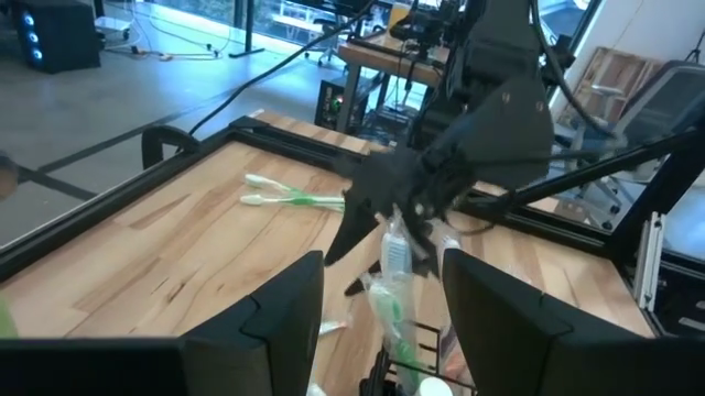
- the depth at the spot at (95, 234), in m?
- 0.418 m
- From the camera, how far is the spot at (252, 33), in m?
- 4.394 m
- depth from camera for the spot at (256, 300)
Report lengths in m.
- 0.070 m
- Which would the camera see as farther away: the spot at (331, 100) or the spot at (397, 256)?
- The spot at (331, 100)
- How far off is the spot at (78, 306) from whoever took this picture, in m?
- 0.338 m
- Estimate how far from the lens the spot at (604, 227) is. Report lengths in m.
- 0.647 m
